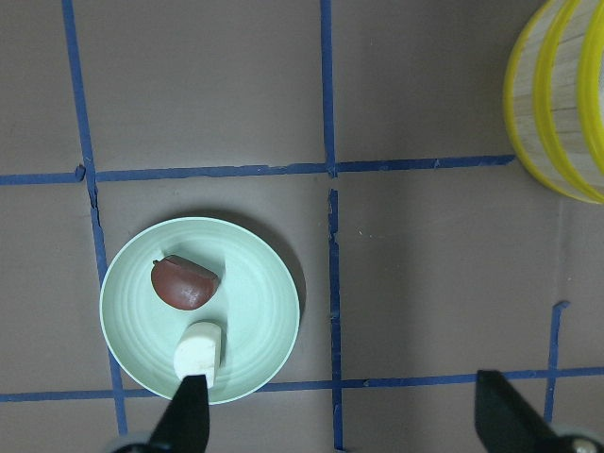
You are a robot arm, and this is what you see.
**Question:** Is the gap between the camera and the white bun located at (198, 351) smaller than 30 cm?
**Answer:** nope

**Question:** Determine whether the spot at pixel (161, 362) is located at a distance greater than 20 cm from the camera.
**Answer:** yep

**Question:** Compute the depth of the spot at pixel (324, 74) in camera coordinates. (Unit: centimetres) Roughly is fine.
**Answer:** 42 cm

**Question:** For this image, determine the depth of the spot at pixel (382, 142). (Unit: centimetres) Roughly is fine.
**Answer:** 44 cm

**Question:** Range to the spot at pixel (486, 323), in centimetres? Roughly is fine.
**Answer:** 48 cm

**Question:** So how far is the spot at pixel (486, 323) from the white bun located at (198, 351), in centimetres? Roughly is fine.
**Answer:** 31 cm

